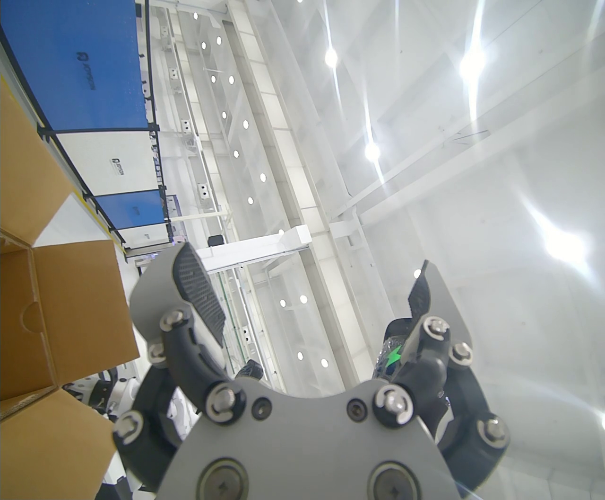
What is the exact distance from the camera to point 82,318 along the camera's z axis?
0.36 metres

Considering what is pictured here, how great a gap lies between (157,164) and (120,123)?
0.75m

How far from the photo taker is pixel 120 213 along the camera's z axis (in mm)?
3823

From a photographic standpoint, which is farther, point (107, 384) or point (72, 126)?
point (72, 126)

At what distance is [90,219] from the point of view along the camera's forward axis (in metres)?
3.32

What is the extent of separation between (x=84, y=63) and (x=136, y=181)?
5.767 ft

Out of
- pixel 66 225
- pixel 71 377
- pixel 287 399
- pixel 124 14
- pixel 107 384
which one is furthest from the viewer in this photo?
pixel 66 225

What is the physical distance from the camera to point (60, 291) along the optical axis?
0.35 meters

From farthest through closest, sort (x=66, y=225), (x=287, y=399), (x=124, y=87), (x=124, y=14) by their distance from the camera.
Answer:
(x=66, y=225) → (x=124, y=87) → (x=124, y=14) → (x=287, y=399)

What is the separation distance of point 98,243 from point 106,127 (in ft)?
9.57

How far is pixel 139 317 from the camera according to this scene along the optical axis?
0.264 feet

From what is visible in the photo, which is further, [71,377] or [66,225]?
[66,225]

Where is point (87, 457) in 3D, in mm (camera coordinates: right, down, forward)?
(-265, 247, 235)

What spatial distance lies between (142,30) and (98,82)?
635 mm

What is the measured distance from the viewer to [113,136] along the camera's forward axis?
2408 millimetres

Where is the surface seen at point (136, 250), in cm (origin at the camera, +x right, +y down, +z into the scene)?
(-395.4, 1.9, 503.6)

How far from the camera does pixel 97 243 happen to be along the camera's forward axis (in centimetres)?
39.0

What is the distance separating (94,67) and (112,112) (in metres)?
0.49

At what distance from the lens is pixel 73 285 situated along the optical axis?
360 mm

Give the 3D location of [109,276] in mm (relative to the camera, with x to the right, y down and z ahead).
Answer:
(-361, 49, 392)

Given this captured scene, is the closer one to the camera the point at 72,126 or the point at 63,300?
the point at 63,300

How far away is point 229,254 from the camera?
6.37 meters

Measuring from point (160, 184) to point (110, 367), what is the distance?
3.83 metres
